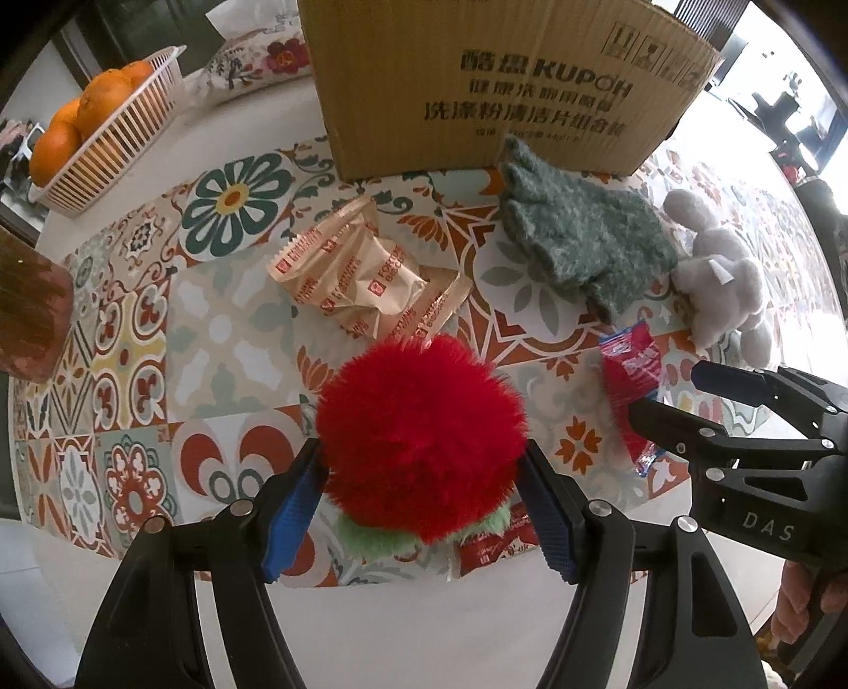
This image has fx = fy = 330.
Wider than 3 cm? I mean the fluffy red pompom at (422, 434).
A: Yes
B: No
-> A
